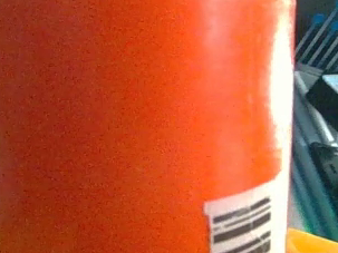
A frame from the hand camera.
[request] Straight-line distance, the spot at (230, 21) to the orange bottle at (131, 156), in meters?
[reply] That's roughly 0.020m.
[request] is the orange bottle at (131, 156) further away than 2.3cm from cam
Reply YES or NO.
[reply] YES
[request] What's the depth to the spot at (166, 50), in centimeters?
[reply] The camera is 4.9cm from the spot at (166, 50).
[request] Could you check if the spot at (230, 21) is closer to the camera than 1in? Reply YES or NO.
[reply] NO
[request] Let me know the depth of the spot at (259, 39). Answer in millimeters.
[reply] Depth: 55mm.
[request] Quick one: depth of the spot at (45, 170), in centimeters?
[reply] 5.2cm or so.
